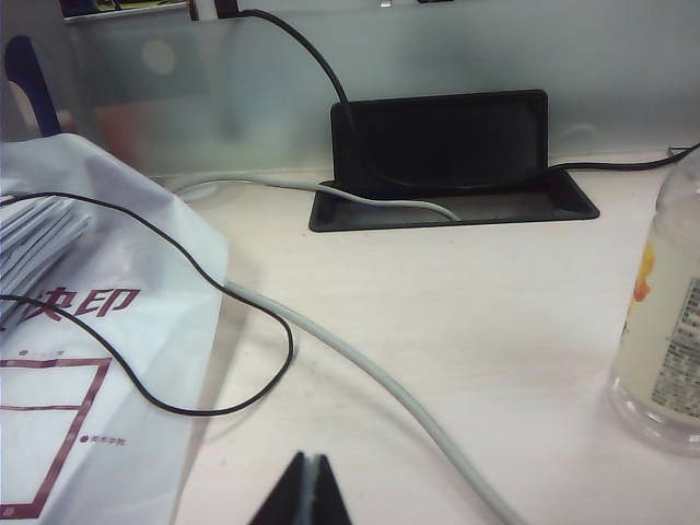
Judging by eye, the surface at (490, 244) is 17 in from the camera.
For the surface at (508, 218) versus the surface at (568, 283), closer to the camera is the surface at (568, 283).
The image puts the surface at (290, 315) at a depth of 14 in.
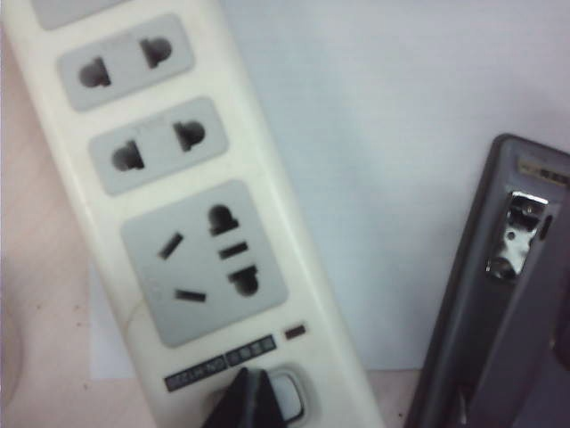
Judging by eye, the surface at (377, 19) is 6 in from the camera.
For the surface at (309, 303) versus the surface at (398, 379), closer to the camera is the surface at (309, 303).
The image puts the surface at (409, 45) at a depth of 6 in.
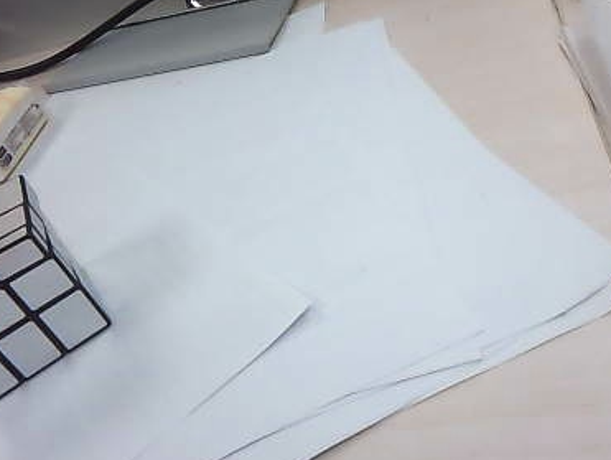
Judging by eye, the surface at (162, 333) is 13 in from the camera.
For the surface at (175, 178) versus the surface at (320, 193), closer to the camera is the surface at (320, 193).
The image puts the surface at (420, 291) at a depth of 11 in.
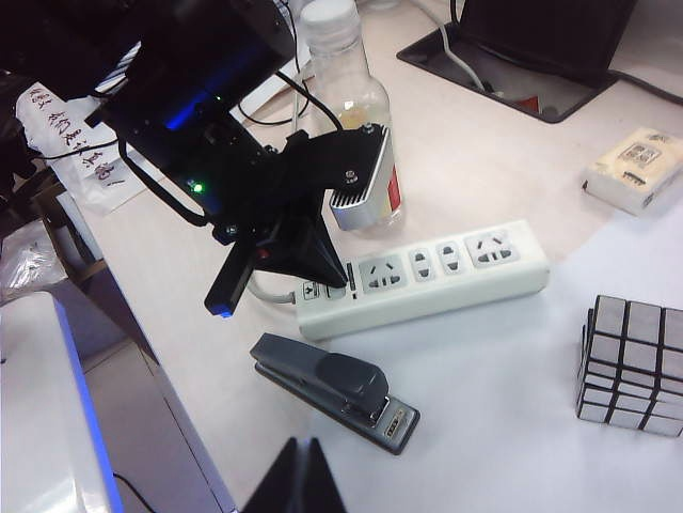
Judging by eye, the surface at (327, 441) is 14 in from the camera.
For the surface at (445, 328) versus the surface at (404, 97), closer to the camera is the surface at (445, 328).
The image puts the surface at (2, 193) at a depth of 58 in.
